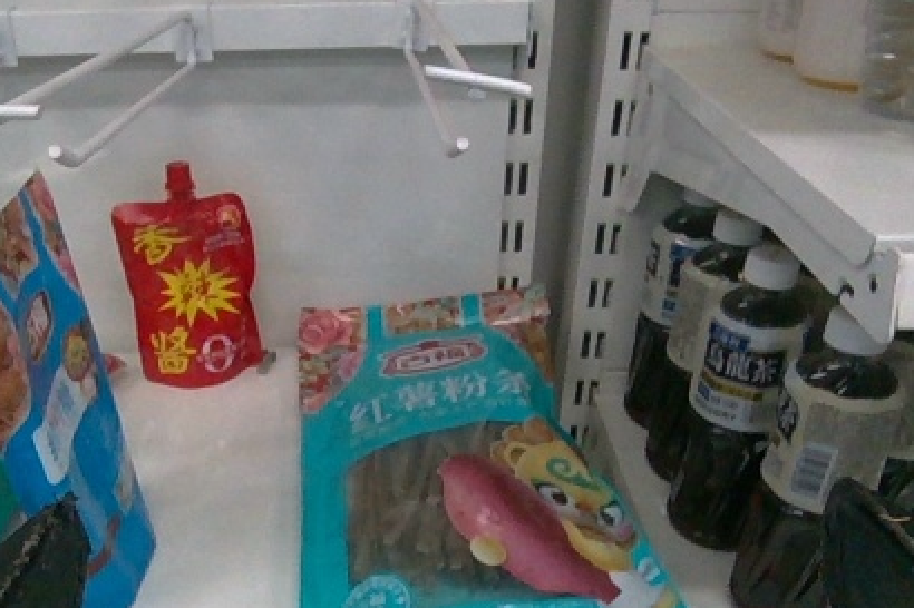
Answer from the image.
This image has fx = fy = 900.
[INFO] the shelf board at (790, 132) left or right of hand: Right
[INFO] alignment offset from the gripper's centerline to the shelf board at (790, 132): Right: 214 mm, down: 75 mm
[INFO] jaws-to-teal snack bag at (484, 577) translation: Right: 55 mm, down: 276 mm, forward: 261 mm
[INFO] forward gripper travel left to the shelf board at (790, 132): 378 mm
